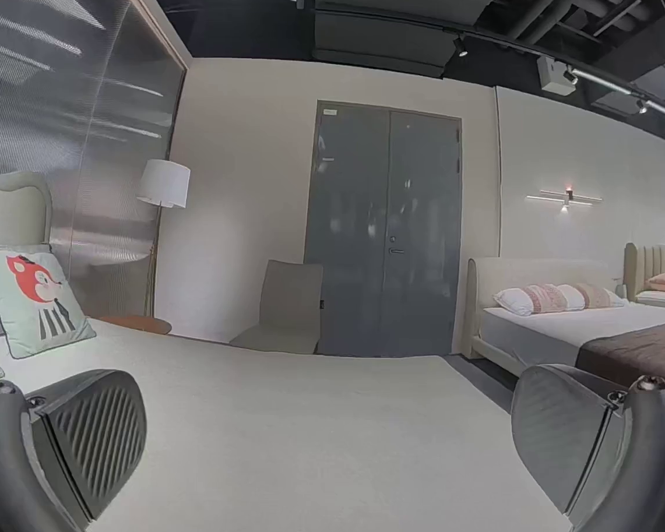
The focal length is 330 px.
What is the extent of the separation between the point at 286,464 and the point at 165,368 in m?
0.60

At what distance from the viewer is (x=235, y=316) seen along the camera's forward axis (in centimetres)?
285.1

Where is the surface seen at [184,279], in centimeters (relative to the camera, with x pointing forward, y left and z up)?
(278.9, 131.6, -15.8)

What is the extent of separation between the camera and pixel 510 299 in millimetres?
2550

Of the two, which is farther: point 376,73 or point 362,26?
point 376,73

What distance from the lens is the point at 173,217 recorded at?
9.080 feet

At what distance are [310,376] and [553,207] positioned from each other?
320.7cm

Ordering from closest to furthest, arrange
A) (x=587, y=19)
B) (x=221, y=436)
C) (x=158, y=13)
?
1. (x=221, y=436)
2. (x=158, y=13)
3. (x=587, y=19)

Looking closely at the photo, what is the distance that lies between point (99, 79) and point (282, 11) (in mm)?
2175

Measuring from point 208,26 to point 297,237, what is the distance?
2.48m

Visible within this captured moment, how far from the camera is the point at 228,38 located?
2742 mm

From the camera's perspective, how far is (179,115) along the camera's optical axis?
2744mm

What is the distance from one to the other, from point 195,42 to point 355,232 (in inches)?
102.51

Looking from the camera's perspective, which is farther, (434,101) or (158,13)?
(434,101)

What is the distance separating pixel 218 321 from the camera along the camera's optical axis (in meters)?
2.83

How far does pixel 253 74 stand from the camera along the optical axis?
2773 mm

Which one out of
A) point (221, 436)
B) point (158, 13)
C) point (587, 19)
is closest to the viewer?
point (221, 436)

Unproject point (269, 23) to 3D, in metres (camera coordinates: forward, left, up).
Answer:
(2.748, 0.671, 2.471)

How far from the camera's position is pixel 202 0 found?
2.69 metres

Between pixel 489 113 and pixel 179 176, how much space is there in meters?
2.99

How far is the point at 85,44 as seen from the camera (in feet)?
4.18

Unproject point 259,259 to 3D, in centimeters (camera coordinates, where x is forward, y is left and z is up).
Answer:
(285.4, 64.0, 5.2)

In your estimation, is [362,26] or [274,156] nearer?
[362,26]
